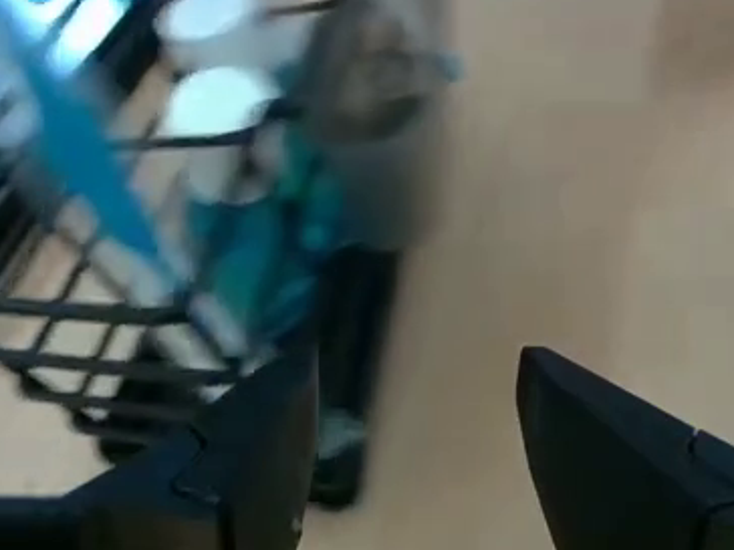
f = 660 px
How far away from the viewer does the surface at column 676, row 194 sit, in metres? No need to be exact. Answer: 0.21
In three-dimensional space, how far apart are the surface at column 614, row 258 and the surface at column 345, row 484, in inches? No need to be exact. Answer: 4
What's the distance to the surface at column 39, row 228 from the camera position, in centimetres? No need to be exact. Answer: 28
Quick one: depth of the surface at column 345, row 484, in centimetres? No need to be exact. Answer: 18
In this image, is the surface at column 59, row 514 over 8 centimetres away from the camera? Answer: nope
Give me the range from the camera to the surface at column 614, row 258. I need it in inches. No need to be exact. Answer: 8
